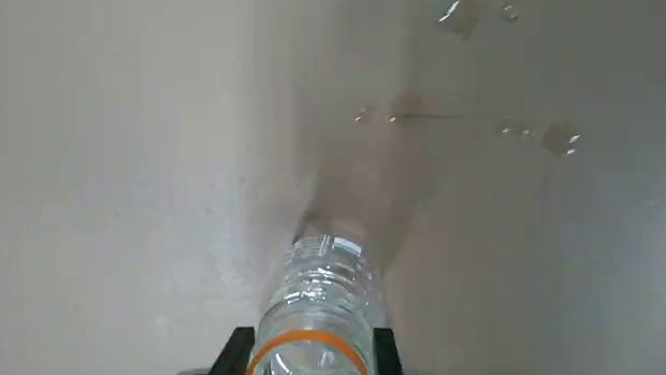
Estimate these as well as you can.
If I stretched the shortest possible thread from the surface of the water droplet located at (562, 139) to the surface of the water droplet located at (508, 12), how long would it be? Approx. 55 mm.
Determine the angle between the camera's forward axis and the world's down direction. Approx. 9°.
